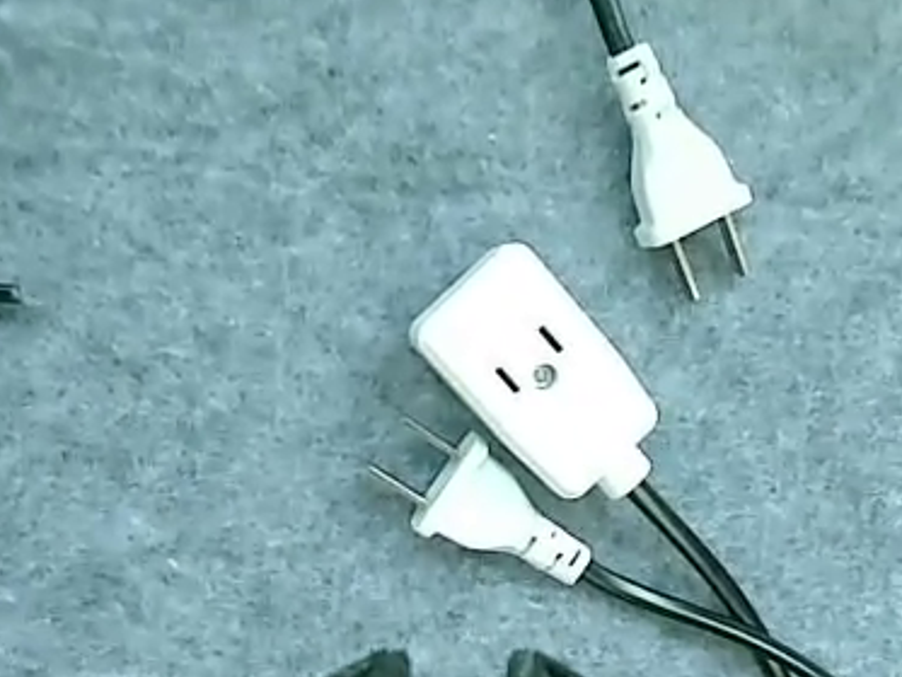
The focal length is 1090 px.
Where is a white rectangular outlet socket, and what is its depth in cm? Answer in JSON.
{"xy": [506, 337], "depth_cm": 21.8}
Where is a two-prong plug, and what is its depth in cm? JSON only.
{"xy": [690, 192], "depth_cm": 22.7}
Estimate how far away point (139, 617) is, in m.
0.237
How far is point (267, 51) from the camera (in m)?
0.225
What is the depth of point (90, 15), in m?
0.220
